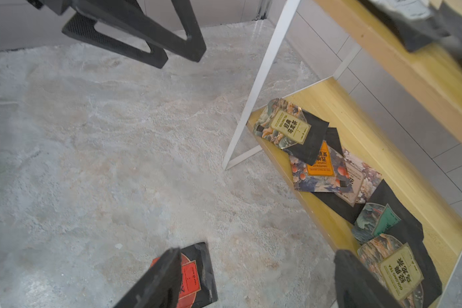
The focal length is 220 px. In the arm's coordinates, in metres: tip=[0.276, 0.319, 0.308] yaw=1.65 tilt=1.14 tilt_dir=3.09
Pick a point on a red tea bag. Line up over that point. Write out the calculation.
Red tea bag: at (198, 275)
Spot straight below the gripper: (202, 298)
Gap right in the image ≈ -0.010 m
Gap up in the image ≈ 0.026 m
Image right, in the arm's axes = (cos(yaw), sin(yaw)) = (cos(1.65), sin(1.65)) = (-0.079, 0.997)
Image up, in the arm's axes = (-sin(yaw), cos(yaw)) = (-0.997, -0.079)
Move = gap right × image right + gap up × image up = -0.010 × (-0.079, 0.997) + 0.026 × (-0.997, -0.079) = (-0.025, -0.012) m
New position = tip + move = (0.276, 0.319) + (-0.025, -0.012) = (0.251, 0.307) m
Distance to move = √((-0.025)² + (-0.012)²) = 0.028 m
Already lined up (within 0.02 m)? 0.028 ≥ 0.02, so no
